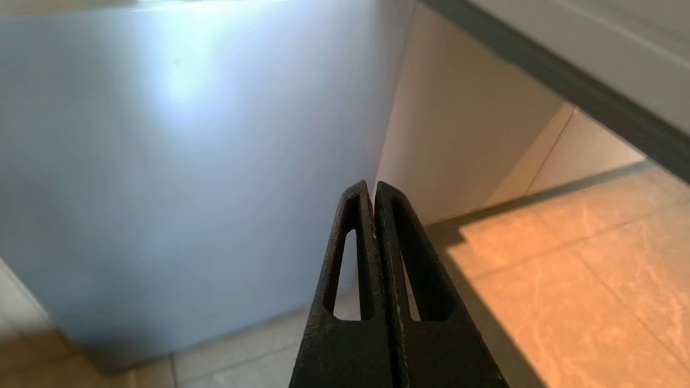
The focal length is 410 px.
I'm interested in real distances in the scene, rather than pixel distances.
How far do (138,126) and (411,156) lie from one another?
1.796ft

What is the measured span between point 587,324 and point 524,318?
179 mm

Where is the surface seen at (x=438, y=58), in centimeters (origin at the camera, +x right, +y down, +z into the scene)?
(15.6, -22.7, 70.6)

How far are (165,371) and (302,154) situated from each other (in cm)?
62.2

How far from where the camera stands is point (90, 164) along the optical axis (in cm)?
52.6

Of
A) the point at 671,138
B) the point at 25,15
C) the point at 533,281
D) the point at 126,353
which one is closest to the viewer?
the point at 671,138

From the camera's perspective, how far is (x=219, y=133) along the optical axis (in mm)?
579

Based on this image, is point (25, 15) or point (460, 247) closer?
point (25, 15)

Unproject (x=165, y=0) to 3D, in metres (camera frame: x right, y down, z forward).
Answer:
(-0.196, -0.210, 0.451)

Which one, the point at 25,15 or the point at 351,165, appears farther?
the point at 351,165

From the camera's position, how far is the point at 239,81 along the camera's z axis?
539 mm

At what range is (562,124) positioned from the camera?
1.085 metres

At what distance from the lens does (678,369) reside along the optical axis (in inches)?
41.56

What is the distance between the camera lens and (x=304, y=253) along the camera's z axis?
2.832 ft

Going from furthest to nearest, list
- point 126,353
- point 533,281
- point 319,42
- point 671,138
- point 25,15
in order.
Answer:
point 533,281
point 126,353
point 319,42
point 25,15
point 671,138

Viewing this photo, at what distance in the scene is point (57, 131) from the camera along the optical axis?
1.579 ft

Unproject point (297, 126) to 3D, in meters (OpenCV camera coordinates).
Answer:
(-0.072, -0.102, 0.631)

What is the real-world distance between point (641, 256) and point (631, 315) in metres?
0.243

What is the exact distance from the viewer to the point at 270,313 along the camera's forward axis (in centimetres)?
97.7

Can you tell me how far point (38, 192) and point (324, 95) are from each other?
15.77 inches

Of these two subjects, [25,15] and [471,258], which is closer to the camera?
[25,15]

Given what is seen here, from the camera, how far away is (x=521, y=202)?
54.88 inches

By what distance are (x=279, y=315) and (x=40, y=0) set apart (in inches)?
31.30
